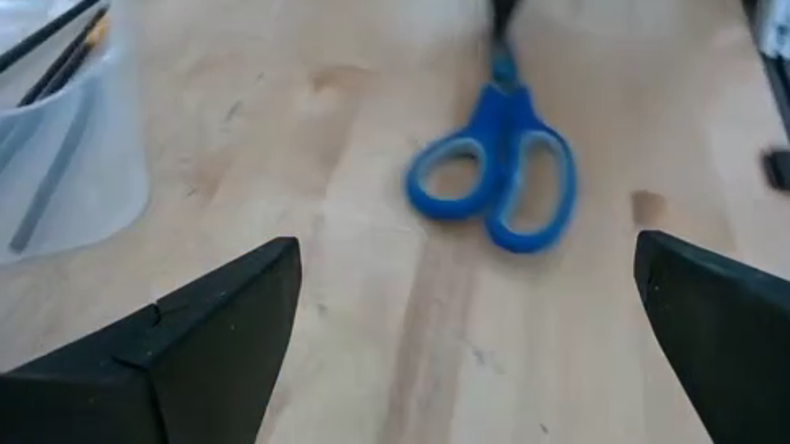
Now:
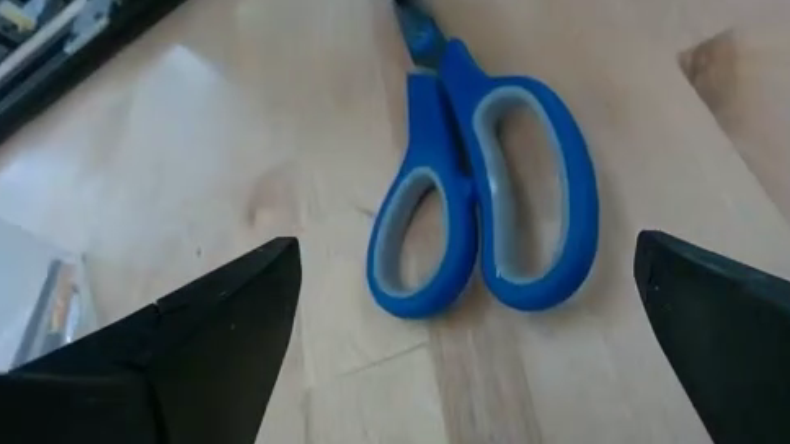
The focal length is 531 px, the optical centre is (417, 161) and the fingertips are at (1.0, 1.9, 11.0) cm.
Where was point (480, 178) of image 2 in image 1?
[512, 170]
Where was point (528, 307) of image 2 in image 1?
[505, 246]
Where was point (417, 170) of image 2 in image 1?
[469, 139]
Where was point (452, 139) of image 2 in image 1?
[501, 138]
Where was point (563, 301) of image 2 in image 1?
[530, 252]
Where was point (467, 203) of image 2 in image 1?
[497, 178]
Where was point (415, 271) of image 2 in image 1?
[434, 187]
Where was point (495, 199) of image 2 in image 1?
[516, 187]
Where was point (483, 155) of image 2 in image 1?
[519, 162]
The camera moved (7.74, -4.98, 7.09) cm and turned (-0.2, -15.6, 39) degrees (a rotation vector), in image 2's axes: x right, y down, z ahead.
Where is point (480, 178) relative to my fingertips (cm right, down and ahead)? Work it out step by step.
Same point in image 1: (512, 170)
Lens distortion: small
Without the rotation = (512, 170) rotated by (0.2, 15.6, -39) degrees = (643, 51)
Parallax in x = 643 − 480 = 163 px
Pixels from centre = 643 − 417 = 226 px
Depth = (focal length × move right − pixels from centre × move ahead) ÷ parallax = (531 × 7.74 − 226 × 7.09) ÷ 163 = (4109.94 − 1602.34) ÷ 163 = 2507.6 ÷ 163 = 15.4 cm
Right of the camera = (x − centre x) × depth ÷ focal length = (480 − 417) × 15.4 ÷ 531 = 1.8 cm
Down from the camera = (y − centre y) × depth ÷ focal length = (178 − 161) × 15.4 ÷ 531 = 0.5 cm
Offset = (right, down, depth) − fingertips = (1.8, 0.5, 15.4) − (1.0, 1.9, 11.0) = (0.8, -1.4, 4.4) cm
Between the fingers? no
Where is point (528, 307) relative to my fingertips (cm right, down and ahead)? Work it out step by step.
Same point in image 1: (505, 246)
Lens distortion: small
Without the rotation = (505, 246) rotated by (0.2, 15.6, -39) degrees = (691, 120)
Parallax in y = 120 − 307 = -187 px
Pixels from centre = 120 − 161 = -41 px
Depth = (focal length × move down − pixels from centre × move ahead) ÷ parallax = (531 × (-4.98) − (-41) × 7.09) ÷ (-187) = (-2644.38 − (-290.69)) ÷ (-187) = -2353.69 ÷ (-187) = 12.6 cm
Right of the camera = (x − centre x) × depth ÷ focal length = (528 − 417) × 12.6 ÷ 531 = 2.6 cm
Down from the camera = (y − centre y) × depth ÷ focal length = (307 − 161) × 12.6 ÷ 531 = 3.5 cm
Offset = (right, down, depth) − fingertips = (2.6, 3.5, 12.6) − (1.0, 1.9, 11.0) = (1.6, 1.6, 1.6) cm
Between the fingers? no
